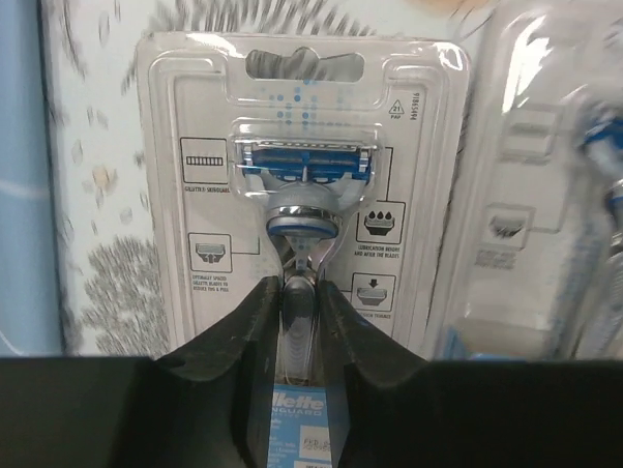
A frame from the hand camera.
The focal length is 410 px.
| viewer distance to point <9, 197> | 17.0cm |
| point <282, 322> camera depth | 13.9cm |
| nearer item, point <257, 201> vs point <541, 338> | Point <257, 201> |
| point <9, 197> to point <590, 93> straight line | 22.6cm |
